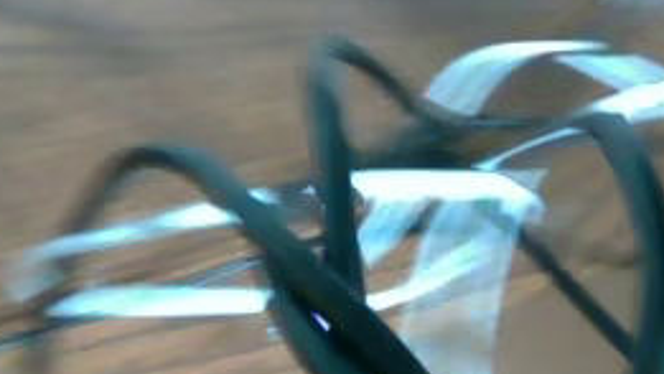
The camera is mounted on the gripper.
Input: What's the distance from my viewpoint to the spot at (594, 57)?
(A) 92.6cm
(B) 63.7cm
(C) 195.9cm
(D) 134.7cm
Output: B
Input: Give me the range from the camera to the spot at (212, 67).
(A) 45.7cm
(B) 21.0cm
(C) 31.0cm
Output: A
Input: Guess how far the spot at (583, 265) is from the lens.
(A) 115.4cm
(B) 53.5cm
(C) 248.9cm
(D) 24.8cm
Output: B
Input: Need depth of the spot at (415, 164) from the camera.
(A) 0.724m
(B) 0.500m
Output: B
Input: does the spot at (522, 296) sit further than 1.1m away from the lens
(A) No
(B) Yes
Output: A
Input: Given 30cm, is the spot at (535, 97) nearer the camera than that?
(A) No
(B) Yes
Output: A
